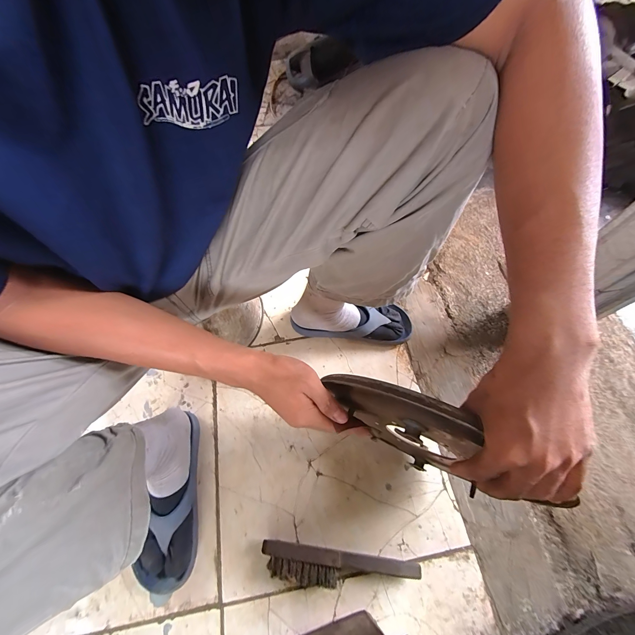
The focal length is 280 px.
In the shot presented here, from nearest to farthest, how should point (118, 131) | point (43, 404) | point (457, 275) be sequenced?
point (118, 131)
point (43, 404)
point (457, 275)

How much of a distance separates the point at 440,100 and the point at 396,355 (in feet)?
1.531

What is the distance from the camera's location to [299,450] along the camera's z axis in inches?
20.09

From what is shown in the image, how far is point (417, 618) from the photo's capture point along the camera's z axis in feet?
1.351

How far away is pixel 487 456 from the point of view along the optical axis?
223 mm

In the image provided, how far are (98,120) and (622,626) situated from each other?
76.3 centimetres

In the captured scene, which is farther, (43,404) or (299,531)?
(299,531)

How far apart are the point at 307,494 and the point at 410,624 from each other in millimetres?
224

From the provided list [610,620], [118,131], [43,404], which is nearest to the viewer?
[118,131]

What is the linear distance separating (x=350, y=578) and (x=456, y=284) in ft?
2.016

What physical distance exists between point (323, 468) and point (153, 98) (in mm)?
533

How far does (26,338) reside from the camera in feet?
0.800

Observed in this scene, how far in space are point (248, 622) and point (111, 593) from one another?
217 mm

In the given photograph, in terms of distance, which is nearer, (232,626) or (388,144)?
(388,144)

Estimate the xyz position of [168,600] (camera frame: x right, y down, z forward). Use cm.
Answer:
(-22.7, 43.1, 42.3)

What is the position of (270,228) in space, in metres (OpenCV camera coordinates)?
(-0.053, -0.099, 0.309)

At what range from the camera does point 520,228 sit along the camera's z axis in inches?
8.12

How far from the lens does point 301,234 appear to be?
0.966ft

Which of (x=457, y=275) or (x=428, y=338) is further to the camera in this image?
(x=457, y=275)

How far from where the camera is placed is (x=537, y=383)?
20.1cm

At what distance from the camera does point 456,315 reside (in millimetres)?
637

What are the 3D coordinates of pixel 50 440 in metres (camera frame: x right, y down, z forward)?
(-0.228, 0.105, 0.237)

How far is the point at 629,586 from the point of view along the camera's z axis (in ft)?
1.418
